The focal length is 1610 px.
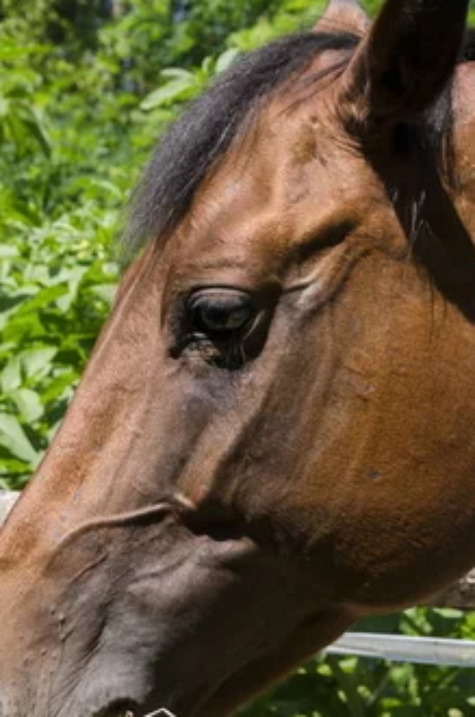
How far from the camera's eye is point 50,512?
2087mm

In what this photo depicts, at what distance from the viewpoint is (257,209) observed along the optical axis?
2.15m

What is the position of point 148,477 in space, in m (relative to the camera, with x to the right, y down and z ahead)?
(-0.12, 0.16, 2.09)

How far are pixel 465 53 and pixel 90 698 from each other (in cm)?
110

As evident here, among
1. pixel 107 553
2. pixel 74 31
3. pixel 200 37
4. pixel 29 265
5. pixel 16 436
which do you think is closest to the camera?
pixel 107 553

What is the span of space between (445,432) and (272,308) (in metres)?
0.28

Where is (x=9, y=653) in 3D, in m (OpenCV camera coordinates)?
(-0.29, 0.37, 2.00)

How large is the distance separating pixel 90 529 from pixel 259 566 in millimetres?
234

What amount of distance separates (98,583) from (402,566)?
41 centimetres

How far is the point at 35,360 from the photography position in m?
3.71

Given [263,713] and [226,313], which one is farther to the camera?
[263,713]

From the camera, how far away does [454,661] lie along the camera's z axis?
335 centimetres

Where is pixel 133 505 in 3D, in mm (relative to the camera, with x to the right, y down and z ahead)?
(-135, 191, 2079)

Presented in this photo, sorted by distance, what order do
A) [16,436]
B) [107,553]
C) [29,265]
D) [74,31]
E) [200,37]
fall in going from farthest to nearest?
[74,31]
[200,37]
[29,265]
[16,436]
[107,553]

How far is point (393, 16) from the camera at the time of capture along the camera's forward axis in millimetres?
2114

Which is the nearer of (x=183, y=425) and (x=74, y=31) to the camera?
(x=183, y=425)

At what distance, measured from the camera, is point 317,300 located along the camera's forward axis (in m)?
2.13

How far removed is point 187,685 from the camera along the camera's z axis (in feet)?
6.90

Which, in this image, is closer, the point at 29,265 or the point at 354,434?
the point at 354,434

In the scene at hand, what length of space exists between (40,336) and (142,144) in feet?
9.69

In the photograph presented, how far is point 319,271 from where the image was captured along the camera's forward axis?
2.14 metres

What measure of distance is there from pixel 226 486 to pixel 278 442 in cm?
9

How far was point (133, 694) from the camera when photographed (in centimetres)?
205
